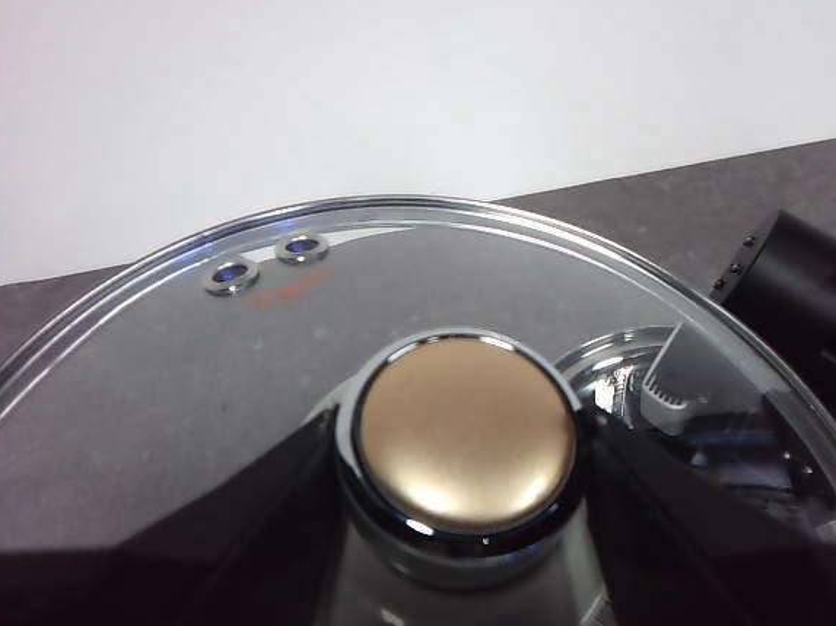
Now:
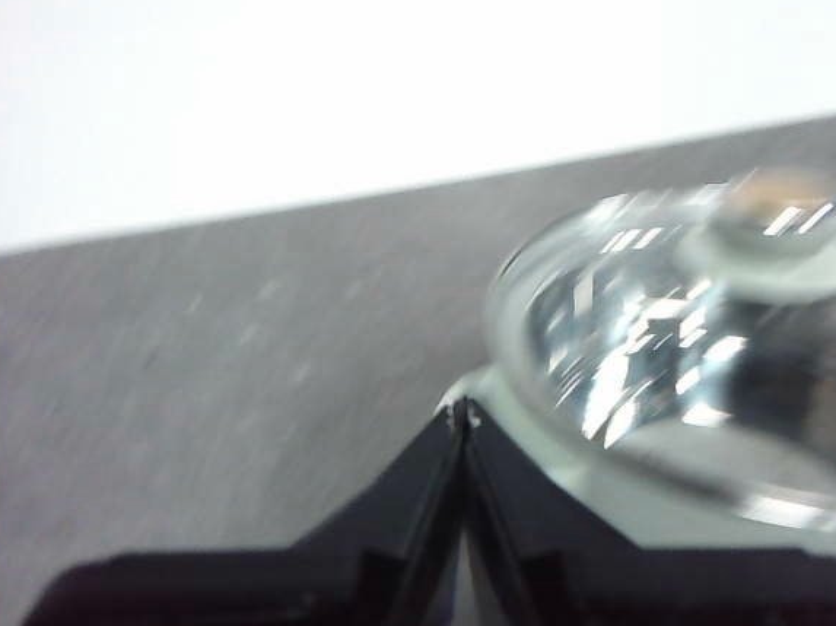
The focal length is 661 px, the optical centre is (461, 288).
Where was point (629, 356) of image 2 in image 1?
hidden
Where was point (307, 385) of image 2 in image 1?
hidden
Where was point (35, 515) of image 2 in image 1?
hidden
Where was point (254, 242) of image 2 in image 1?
hidden
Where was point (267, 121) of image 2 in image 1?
[320, 171]
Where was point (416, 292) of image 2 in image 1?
hidden
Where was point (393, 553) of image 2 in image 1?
on the gripper
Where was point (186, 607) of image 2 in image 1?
on the gripper
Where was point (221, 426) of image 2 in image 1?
hidden
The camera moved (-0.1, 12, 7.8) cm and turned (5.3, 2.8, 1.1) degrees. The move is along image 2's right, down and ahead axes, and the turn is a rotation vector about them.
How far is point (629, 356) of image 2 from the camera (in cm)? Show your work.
Same point in image 1: hidden, so can't triangulate
Depth by eye ≈ 39.0 cm
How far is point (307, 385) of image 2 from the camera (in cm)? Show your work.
Same point in image 1: hidden, so can't triangulate
Depth by eye ≈ 48.2 cm
